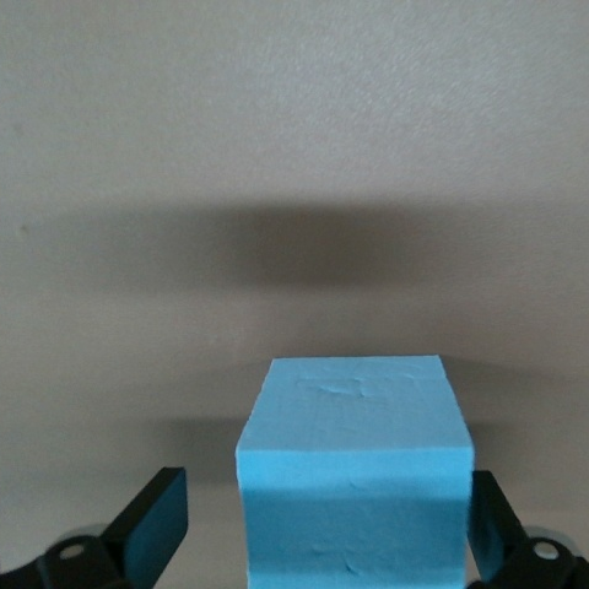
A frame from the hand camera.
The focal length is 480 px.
Sideways and up-down adjustment to point the claw at the blue block, in cm? Digits only. Use signs: + is right and up.
Answer:
[1.0, 3.0]
What distance separates the blue block from the camera, in cm? Digits only.
Answer:
11.2
